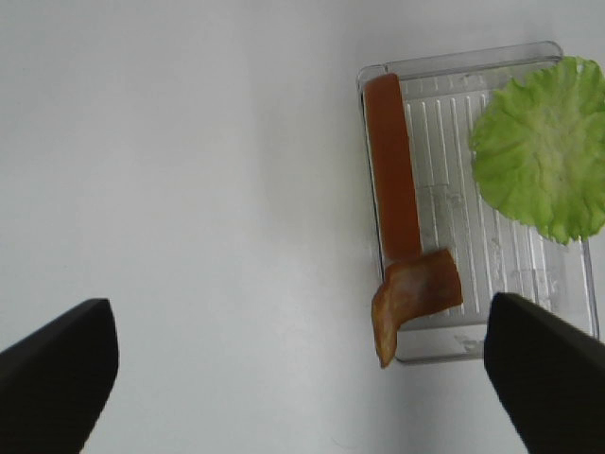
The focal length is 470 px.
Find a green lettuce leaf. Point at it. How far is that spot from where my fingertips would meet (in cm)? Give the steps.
Where the fingertips would meet: at (300, 328), depth ≈ 12.1 cm
Green lettuce leaf: at (539, 134), depth ≈ 32.2 cm
Forward = object depth - fingertip depth = 32.2 - 12.1 = 20.1 cm
Right of the fingertips ≈ 16.3 cm
Down from the fingertips ≈ -8.1 cm
Total distance = √(forward² + right² + down²) = √(20.1² + 16.3² + (-8.1)²) = 27.1 cm
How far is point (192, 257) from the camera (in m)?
0.367
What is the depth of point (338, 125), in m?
0.361
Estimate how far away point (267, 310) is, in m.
0.363
